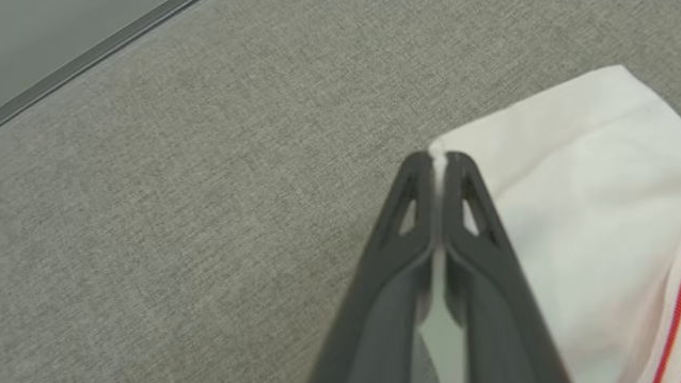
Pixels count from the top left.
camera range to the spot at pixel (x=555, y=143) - 16.0 cm
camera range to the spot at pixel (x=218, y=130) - 20.3 cm
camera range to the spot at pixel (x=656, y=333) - 14.6 cm
